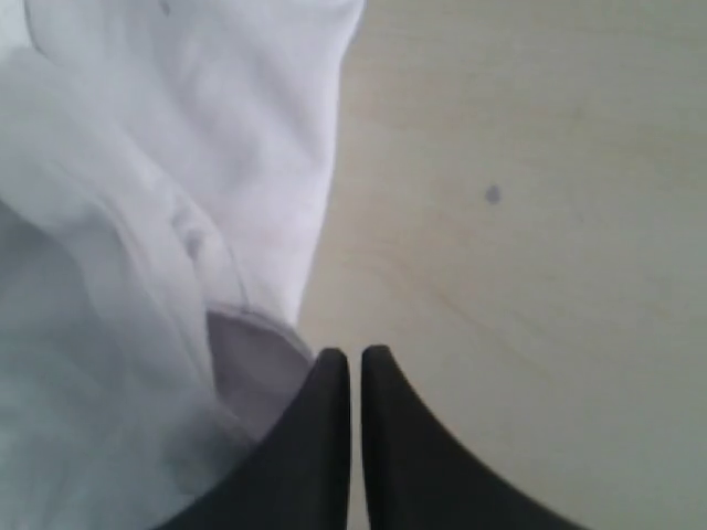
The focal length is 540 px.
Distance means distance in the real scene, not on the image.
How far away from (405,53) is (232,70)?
53 mm

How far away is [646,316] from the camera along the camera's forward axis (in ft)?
0.499

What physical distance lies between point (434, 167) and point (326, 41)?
49 millimetres

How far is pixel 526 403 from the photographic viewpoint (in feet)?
0.530

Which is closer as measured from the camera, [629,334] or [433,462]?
[433,462]

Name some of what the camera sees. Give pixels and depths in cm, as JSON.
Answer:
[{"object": "T-shirt", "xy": [166, 166], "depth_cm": 17.4}, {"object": "table", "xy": [530, 221], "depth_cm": 15.6}]

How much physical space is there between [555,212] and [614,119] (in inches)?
1.14

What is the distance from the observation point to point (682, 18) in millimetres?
142

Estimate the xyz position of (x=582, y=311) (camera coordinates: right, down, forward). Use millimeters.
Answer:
(65, 20, 155)

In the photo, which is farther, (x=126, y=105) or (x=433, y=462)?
(x=126, y=105)

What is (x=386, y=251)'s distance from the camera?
165 mm

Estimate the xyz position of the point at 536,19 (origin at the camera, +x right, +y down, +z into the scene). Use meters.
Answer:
(0.050, -0.060, 0.149)

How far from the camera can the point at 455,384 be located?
165 mm

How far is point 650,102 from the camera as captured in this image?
0.479ft

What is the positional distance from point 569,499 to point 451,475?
11.4 centimetres

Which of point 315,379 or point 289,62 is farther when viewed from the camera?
point 289,62

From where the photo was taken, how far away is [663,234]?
149mm

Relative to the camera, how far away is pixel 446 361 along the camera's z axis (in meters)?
0.165
